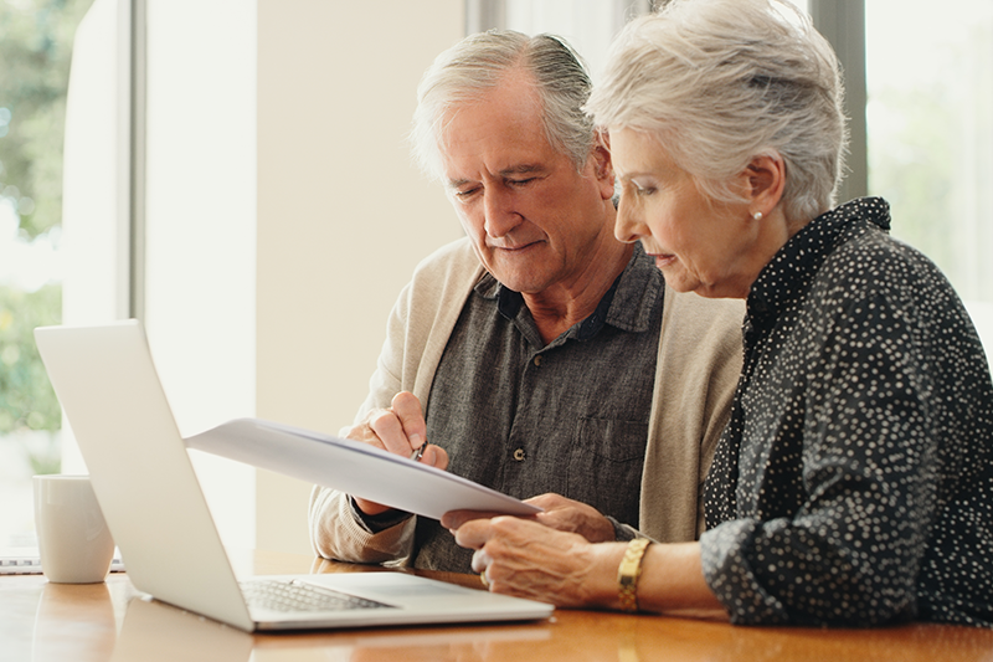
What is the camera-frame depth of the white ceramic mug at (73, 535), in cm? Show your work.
Edges: (73, 474), (73, 582)
Actual size across the view: about 13.4 cm
Size in the image = 582 - 474 = 108 px
Focal length: about 1020 px
Depth = focal length * actual size / size in the image = 1020 * 13.4 / 108 = 126.6 cm
